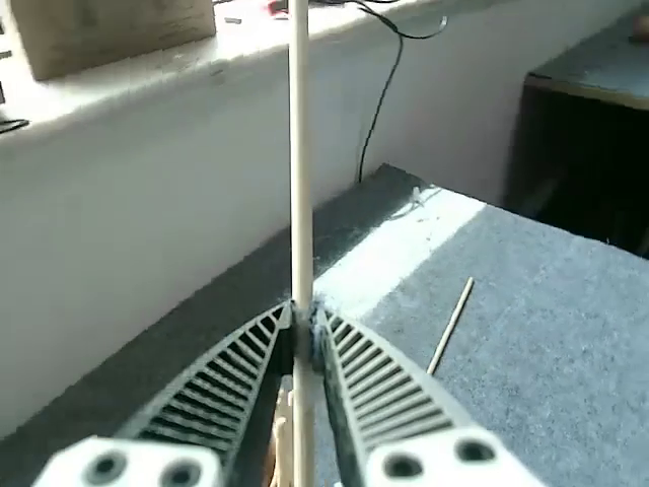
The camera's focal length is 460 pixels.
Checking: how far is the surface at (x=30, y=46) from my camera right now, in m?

~0.372 meters

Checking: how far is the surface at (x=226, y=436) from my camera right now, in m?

~0.085 meters

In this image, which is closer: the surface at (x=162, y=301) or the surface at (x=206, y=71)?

the surface at (x=206, y=71)

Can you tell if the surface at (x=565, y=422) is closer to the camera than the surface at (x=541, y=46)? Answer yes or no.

yes

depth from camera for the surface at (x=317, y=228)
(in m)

~0.648 meters

